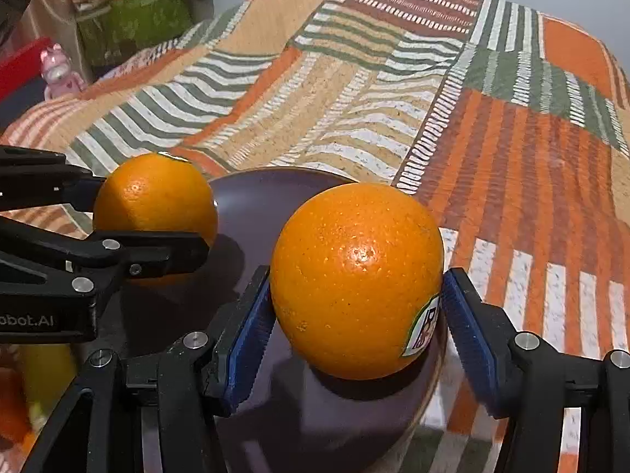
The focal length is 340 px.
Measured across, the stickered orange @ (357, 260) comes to 5.3 centimetres.
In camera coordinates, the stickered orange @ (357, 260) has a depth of 9.3 centimetres.
